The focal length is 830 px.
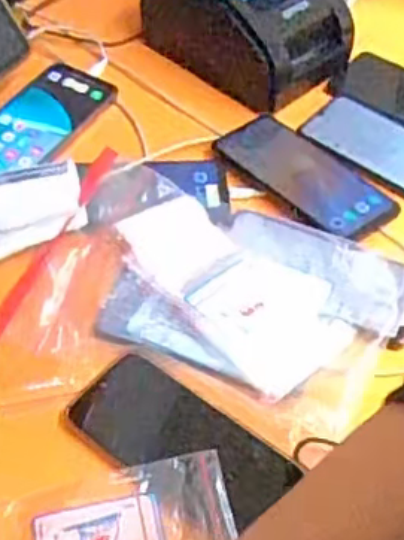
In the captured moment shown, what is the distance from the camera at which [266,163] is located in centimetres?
76.4

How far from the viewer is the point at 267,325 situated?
0.620 m

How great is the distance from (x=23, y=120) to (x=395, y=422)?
499 millimetres

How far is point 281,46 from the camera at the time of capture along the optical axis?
32.81 inches

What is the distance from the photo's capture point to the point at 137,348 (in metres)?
0.624

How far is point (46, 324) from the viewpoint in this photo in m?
0.627

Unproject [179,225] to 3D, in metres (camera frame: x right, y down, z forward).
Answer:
(-0.019, -0.035, 0.685)

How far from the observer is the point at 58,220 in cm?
68.0

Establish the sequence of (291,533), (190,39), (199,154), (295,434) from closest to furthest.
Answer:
(291,533) < (295,434) < (199,154) < (190,39)

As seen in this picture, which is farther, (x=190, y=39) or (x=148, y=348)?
(x=190, y=39)

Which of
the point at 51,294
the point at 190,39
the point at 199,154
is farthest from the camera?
the point at 190,39

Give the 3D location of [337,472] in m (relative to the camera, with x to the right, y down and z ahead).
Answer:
(0.072, 0.107, 0.439)

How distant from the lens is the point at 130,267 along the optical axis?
2.161ft

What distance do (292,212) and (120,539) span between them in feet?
1.053

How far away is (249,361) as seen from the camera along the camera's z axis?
604 mm

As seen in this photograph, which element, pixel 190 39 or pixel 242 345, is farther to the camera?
pixel 190 39

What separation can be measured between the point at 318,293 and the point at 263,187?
13.9cm

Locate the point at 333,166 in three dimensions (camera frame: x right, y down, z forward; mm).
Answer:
(117, -92, 767)

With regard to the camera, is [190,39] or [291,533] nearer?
[291,533]

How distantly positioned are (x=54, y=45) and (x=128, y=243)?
1.024 ft

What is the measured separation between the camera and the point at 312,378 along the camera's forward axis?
608 millimetres

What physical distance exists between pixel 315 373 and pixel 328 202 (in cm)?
17.8

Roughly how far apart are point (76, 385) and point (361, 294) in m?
0.230
